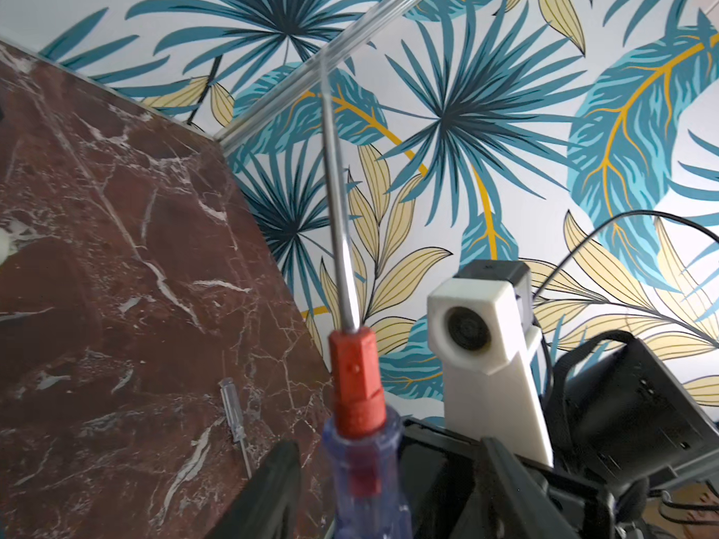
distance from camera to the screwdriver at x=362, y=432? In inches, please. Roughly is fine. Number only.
3
